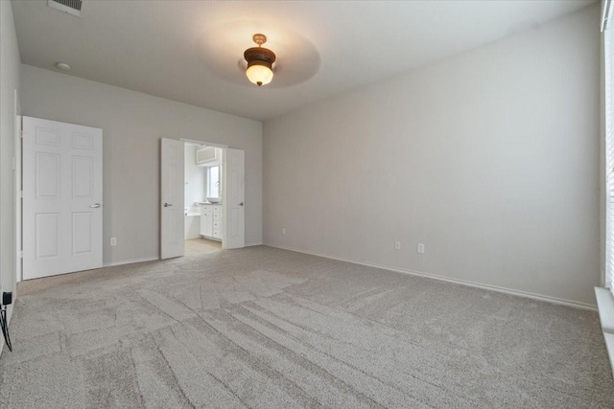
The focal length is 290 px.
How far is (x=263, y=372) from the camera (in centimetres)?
167

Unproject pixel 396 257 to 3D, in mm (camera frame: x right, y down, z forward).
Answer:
(1265, 744, 4062)

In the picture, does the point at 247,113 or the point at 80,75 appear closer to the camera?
the point at 80,75

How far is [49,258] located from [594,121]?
6.22 metres

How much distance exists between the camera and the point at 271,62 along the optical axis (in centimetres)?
319

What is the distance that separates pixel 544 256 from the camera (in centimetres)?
288

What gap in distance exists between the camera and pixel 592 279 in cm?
263

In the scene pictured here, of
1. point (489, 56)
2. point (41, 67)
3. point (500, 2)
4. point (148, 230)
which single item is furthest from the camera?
point (148, 230)

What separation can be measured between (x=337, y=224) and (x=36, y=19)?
4319mm

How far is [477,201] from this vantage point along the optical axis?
3.31 m

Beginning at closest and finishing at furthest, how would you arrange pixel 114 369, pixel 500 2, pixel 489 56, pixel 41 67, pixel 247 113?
pixel 114 369
pixel 500 2
pixel 489 56
pixel 41 67
pixel 247 113

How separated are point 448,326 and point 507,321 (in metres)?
0.54

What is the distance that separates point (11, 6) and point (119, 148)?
2.09m

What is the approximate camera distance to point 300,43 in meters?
3.16

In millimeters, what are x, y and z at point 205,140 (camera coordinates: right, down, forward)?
(-1913, -1215, 5445)

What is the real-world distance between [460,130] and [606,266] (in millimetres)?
1858

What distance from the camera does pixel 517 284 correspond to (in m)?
3.05

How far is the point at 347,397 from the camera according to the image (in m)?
1.47

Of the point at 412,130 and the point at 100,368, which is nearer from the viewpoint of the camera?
the point at 100,368

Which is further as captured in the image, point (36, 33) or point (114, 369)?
point (36, 33)

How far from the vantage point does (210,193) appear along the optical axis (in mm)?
8266

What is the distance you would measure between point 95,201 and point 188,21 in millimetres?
2863

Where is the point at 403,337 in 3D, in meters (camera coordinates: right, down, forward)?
(0.71, 0.98, 2.11)
